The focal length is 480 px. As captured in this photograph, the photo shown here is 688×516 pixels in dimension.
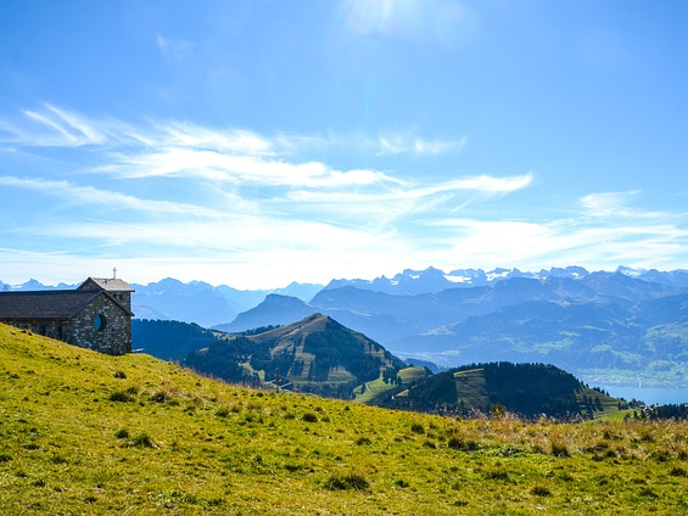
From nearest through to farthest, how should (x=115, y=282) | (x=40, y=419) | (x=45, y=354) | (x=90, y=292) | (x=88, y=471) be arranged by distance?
(x=88, y=471) → (x=40, y=419) → (x=45, y=354) → (x=90, y=292) → (x=115, y=282)

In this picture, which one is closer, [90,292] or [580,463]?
[580,463]

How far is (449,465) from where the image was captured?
2056cm

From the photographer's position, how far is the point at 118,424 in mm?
21303

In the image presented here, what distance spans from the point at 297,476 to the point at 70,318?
1854 inches

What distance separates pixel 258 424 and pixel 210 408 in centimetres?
412

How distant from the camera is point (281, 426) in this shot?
83.1ft

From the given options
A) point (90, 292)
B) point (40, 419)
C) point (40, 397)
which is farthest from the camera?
point (90, 292)

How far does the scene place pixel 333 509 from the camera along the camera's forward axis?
1445 centimetres

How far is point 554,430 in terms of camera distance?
1068 inches

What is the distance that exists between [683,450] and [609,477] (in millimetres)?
5756

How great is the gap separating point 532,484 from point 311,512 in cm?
908

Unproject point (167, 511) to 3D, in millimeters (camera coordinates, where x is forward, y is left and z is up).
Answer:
(12929, 4772, -6871)

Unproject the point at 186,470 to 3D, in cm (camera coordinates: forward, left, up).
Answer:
(1658, 545, -738)

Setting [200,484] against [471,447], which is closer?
[200,484]

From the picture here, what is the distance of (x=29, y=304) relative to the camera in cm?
5822

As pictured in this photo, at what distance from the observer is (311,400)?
3604cm

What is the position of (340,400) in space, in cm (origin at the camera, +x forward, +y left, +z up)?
(3866, 28, -1164)

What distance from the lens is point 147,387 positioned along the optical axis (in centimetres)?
3035

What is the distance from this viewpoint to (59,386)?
2672 cm

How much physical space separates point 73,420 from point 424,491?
15.0 meters

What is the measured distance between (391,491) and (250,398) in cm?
1844

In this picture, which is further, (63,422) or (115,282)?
(115,282)
